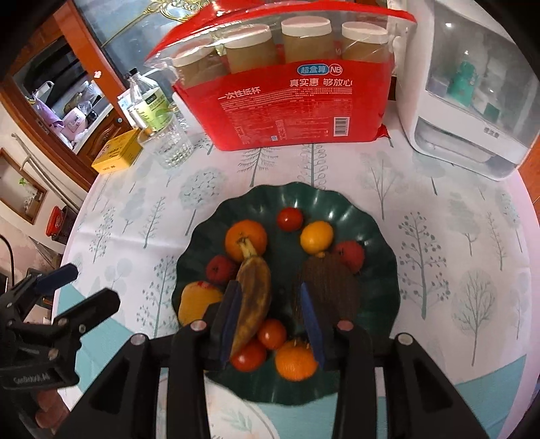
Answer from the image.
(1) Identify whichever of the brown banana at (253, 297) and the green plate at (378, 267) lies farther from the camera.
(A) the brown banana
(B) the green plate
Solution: (B)
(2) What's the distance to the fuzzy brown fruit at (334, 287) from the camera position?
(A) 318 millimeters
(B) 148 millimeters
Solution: (B)
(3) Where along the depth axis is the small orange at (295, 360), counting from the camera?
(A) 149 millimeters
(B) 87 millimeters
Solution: (A)
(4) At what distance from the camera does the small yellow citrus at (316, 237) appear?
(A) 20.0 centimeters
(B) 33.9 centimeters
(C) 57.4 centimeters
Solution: (A)
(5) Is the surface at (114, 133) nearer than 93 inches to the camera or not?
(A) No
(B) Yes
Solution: (B)
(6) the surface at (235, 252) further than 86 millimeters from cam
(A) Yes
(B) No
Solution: (A)
